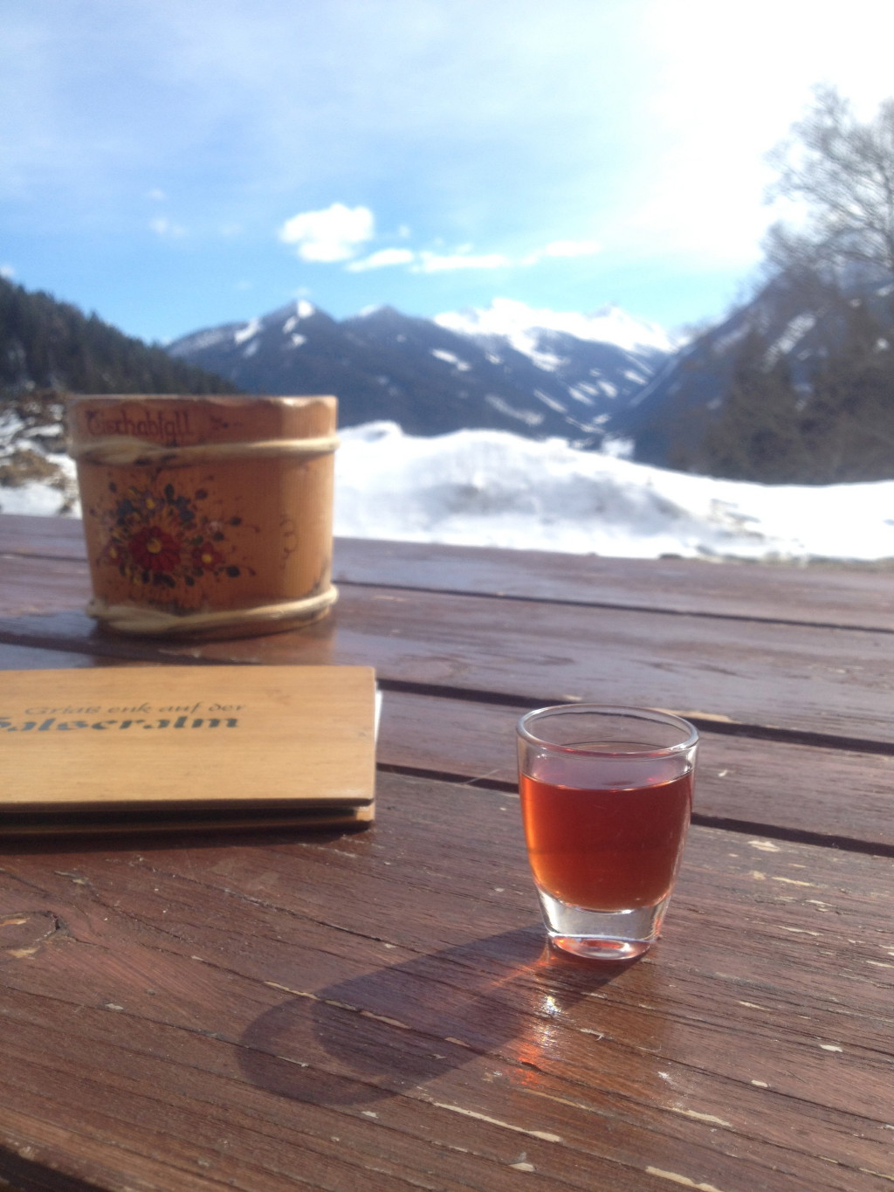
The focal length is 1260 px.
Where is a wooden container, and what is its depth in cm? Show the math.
Position in the image: (206, 510)
Endpoints: (78, 479), (330, 544)
Span in pixels = √((330 − 78)² + (544 − 479)²) = 260 px
True span ≈ 13.2 cm
Depth = focal length × true span ÷ span in pixels = 1260 × 13.2 ÷ 260 = 64.0 cm
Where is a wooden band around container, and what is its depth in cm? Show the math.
Position in the image: (196, 452)
Endpoints: (68, 452), (338, 444)
Span in pixels = √((338 − 68)² + (452 − 444)²) = 270 px
True span ≈ 13.3 cm
Depth = focal length × true span ÷ span in pixels = 1260 × 13.3 ÷ 270 = 62.1 cm
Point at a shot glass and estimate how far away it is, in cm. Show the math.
Position in the image: (606, 822)
Endpoints: (603, 957), (606, 707)
Span in pixels = √((606 − 603)² + (957 − 707)²) = 250 px
True span ≈ 7.5 cm
Depth = focal length × true span ÷ span in pixels = 1260 × 7.5 ÷ 250 = 37.8 cm
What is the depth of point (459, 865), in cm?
41.1
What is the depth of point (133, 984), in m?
0.36
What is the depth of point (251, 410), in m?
0.62
